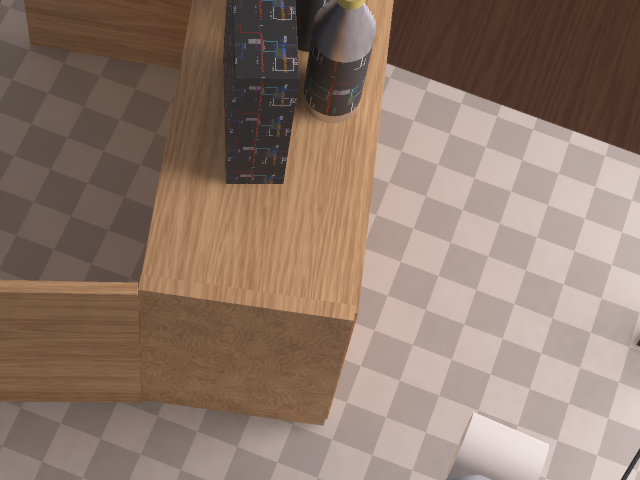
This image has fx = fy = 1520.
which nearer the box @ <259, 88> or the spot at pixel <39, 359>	the box @ <259, 88>
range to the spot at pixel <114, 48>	202 centimeters
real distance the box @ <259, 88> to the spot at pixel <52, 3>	60 centimeters
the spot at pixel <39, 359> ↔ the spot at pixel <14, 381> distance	8 centimeters
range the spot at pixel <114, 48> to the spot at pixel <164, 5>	14 centimeters
